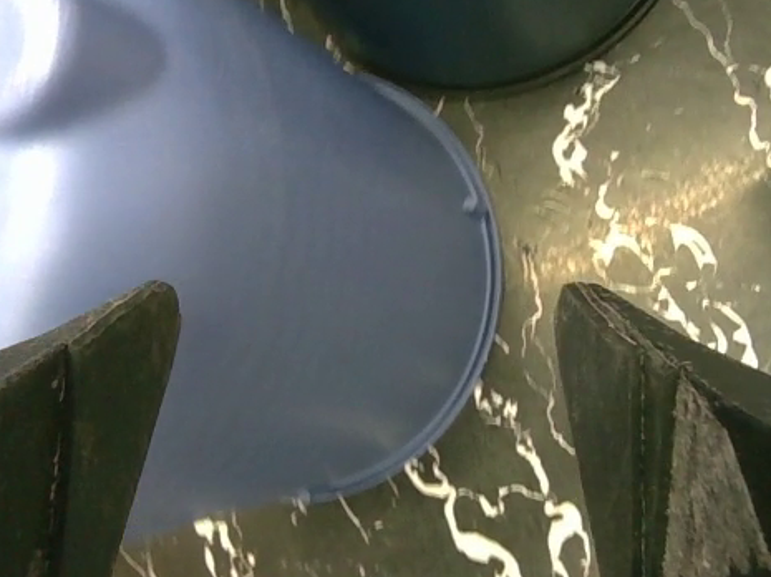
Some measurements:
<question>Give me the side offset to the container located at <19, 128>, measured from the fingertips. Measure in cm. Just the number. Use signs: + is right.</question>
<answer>-7.0</answer>
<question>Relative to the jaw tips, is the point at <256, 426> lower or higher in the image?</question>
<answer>lower</answer>
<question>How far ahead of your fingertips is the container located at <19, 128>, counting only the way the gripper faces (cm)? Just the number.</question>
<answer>2.6</answer>
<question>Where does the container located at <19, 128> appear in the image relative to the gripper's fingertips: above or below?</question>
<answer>above</answer>
